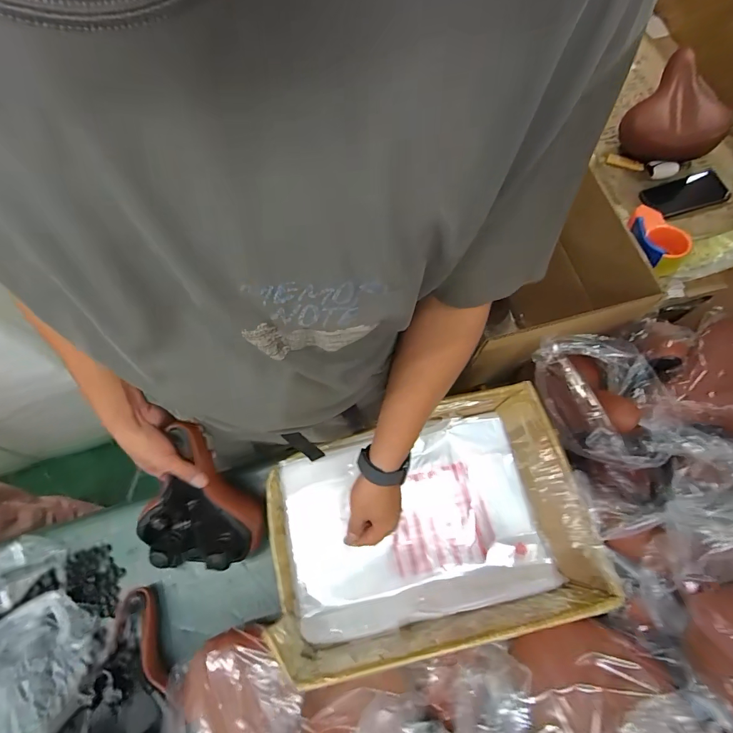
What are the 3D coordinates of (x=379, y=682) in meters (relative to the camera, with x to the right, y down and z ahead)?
(0.017, 0.397, 0.486)

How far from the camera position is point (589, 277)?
2.560 ft

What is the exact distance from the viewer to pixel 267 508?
62.9cm

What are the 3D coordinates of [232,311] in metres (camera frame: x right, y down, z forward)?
(-0.080, -0.032, 0.237)

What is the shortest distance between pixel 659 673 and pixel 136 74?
2.138 ft

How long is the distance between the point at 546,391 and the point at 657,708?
0.39m

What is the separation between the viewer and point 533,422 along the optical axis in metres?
0.56

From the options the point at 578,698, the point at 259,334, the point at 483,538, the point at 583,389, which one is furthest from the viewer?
the point at 483,538

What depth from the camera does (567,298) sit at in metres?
0.86

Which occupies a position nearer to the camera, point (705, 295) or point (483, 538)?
point (483, 538)

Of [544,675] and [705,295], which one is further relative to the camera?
[705,295]

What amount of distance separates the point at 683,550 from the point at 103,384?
0.69 m

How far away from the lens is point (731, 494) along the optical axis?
1.582 ft

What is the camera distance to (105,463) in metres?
1.43

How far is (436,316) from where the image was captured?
44.8cm

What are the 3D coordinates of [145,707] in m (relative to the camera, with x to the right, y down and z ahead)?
(-0.319, 0.494, 0.558)

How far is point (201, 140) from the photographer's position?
6.08 inches

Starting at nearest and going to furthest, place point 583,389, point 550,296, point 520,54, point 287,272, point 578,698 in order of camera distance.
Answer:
point 520,54, point 287,272, point 578,698, point 583,389, point 550,296

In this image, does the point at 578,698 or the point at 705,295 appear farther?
the point at 705,295

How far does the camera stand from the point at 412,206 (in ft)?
0.65

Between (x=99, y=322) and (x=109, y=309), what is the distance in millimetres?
23

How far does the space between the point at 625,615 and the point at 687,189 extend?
0.86 m

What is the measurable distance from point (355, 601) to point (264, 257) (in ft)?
1.91
